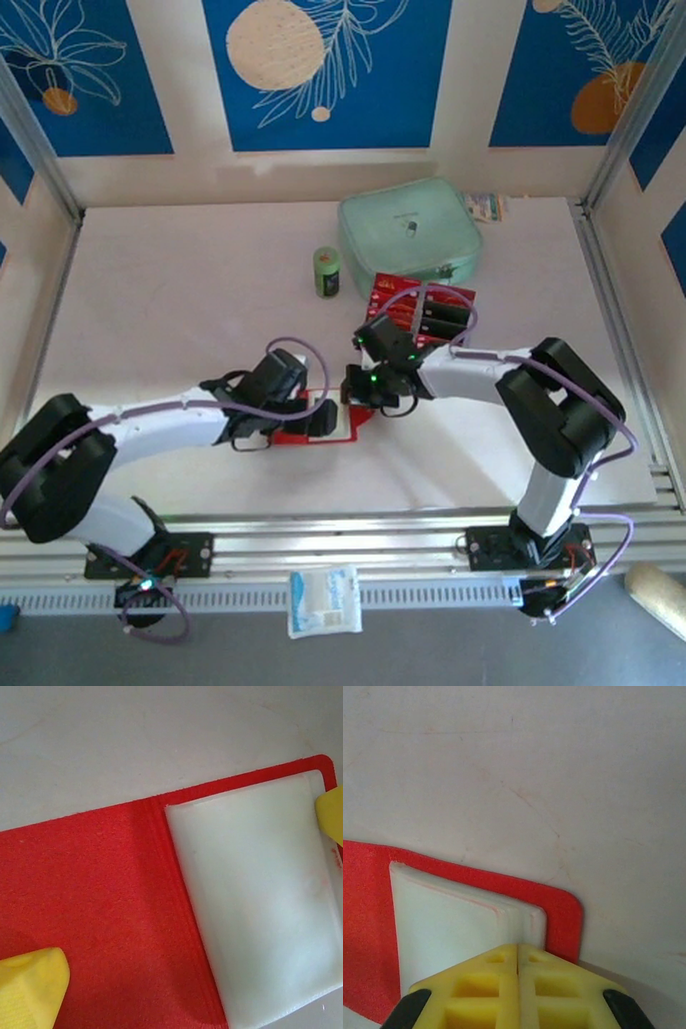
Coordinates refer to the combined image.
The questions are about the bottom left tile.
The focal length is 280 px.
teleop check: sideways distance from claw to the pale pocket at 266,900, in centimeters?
Maybe 2.7 cm to the right.
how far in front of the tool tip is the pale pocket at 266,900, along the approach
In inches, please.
Estimated 1.4 in.
